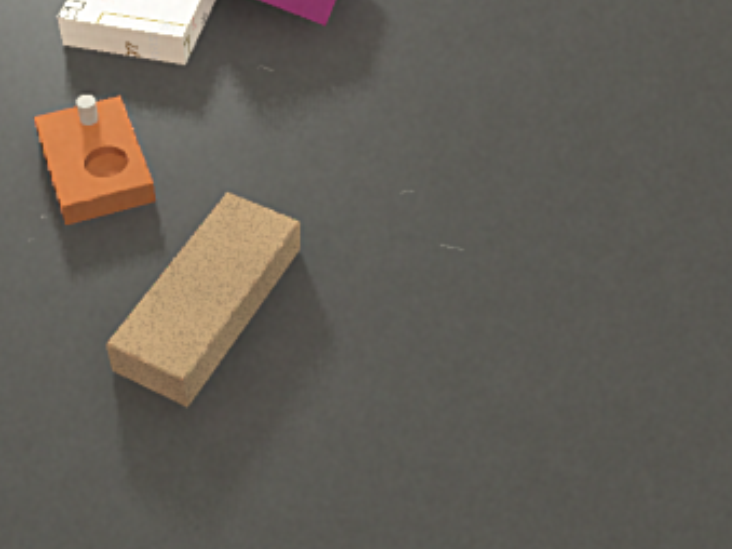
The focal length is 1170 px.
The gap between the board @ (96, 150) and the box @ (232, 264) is 0.035 m.
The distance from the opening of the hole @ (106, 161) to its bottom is 0.005 m.
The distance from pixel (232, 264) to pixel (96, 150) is 0.099 m.
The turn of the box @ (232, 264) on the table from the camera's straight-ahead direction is 24 degrees.
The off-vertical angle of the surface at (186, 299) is 90 degrees.
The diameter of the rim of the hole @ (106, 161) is 0.020 m.
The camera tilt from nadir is 39 degrees.
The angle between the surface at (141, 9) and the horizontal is 0 degrees.
